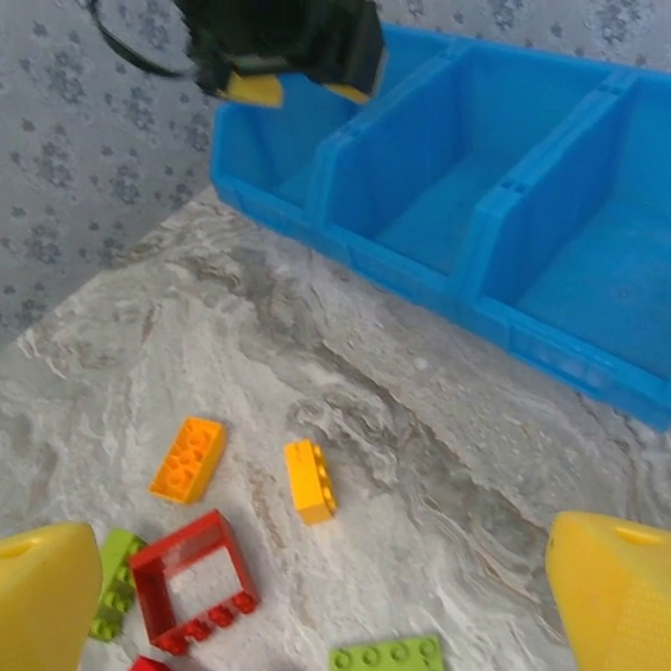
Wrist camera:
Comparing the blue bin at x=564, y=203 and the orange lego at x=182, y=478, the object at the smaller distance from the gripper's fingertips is the orange lego.
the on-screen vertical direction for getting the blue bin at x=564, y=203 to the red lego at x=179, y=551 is down
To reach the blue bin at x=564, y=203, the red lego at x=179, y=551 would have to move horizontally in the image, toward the right.
